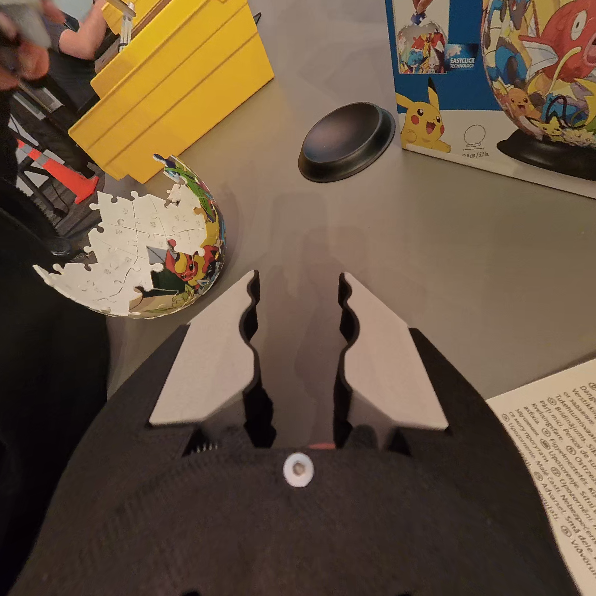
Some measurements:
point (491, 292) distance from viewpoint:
13 centimetres
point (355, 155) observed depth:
21 centimetres
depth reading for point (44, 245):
27 centimetres
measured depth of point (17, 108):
121 centimetres
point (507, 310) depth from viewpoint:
13 centimetres
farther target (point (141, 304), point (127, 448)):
point (141, 304)
